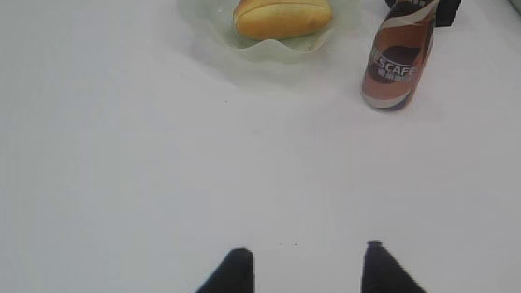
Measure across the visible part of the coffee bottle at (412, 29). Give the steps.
Physical span ≈ 4.5 cm
Opposite edges: (384, 20), (431, 36)
Span in the image = √((431 − 384)² + (36 − 20)²) = 50 px
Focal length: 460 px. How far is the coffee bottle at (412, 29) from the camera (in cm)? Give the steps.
Depth = focal length × physical span ÷ span in the image = 460 × 4.5 ÷ 50 = 41.4 cm
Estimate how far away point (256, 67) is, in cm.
51.8
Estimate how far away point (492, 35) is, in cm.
60.4
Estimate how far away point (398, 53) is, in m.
0.43
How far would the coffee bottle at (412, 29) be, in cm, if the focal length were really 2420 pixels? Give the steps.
Depth = focal length × physical span ÷ span in the image = 2420 × 4.5 ÷ 50 = 217.8 cm
